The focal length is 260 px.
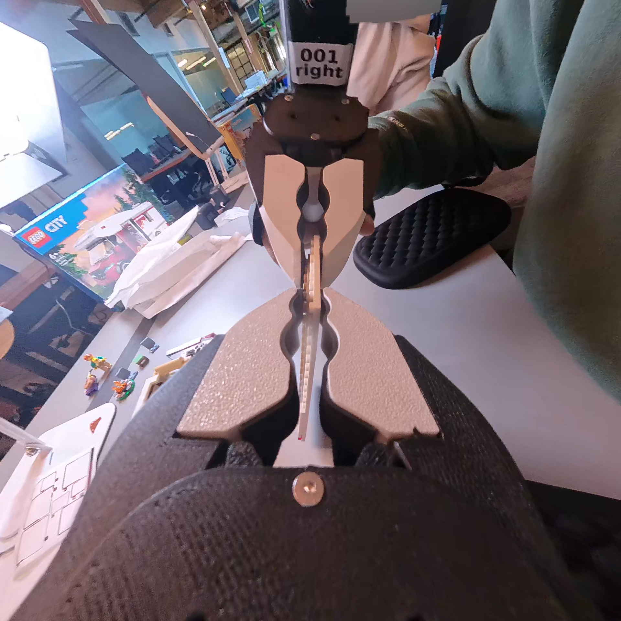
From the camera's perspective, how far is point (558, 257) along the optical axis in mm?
196

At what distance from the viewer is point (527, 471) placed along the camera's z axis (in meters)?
0.165

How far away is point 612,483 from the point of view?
0.147 meters

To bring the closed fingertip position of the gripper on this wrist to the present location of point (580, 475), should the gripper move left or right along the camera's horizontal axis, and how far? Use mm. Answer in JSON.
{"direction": "right", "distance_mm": 160}

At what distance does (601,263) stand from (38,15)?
6.664 metres

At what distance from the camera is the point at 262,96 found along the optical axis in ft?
15.022

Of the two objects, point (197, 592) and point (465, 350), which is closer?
point (197, 592)

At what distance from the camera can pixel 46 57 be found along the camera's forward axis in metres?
0.429

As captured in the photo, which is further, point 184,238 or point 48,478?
point 184,238

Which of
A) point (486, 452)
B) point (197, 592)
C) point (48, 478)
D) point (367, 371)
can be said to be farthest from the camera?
point (48, 478)

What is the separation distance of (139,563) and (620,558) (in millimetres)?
200

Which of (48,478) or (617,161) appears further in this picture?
(48,478)

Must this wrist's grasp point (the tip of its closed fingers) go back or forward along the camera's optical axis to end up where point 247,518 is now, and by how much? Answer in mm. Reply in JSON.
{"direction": "back", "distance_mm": 98}

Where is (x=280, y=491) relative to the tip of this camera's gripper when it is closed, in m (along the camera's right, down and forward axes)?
(-0.005, 0.043, -0.095)

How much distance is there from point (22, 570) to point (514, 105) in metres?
0.674

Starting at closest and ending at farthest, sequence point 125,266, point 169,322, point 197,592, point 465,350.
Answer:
point 197,592 → point 465,350 → point 169,322 → point 125,266

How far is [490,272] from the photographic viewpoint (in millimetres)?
272

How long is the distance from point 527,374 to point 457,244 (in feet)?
0.505

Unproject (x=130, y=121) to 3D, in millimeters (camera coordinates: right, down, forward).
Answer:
(-3083, -3249, 4470)

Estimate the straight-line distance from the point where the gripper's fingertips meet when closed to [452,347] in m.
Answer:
0.165

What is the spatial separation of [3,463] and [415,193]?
30.89 inches

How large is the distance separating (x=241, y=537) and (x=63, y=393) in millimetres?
629

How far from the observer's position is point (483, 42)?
0.258 metres

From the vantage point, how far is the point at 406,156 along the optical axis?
283 millimetres

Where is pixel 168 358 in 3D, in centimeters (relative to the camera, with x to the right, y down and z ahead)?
(-22.3, 7.5, 41.0)

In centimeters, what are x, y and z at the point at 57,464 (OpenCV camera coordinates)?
(-33.7, 20.5, 34.7)

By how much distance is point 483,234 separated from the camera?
293 mm
